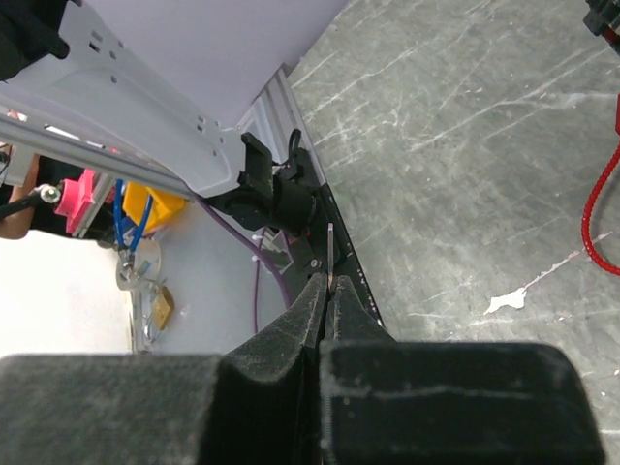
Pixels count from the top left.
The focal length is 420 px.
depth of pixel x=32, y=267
Approx. 2788 millimetres

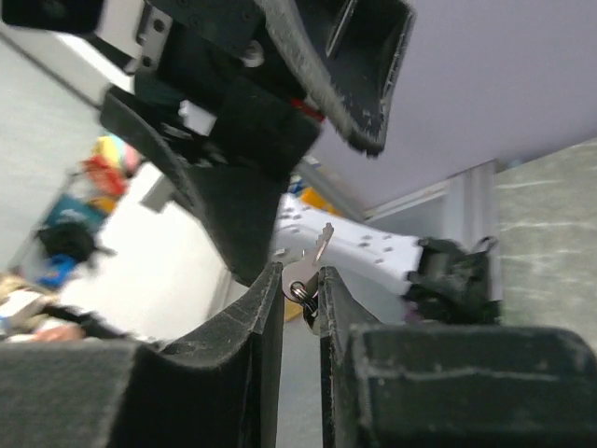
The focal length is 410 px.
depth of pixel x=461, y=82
Approx. 606 millimetres

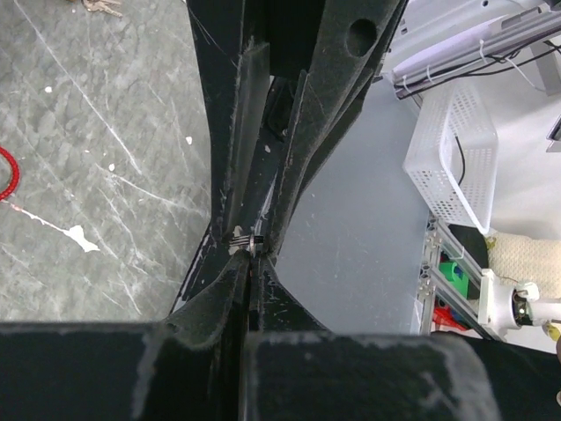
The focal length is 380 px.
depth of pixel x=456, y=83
Approx. 842 millimetres

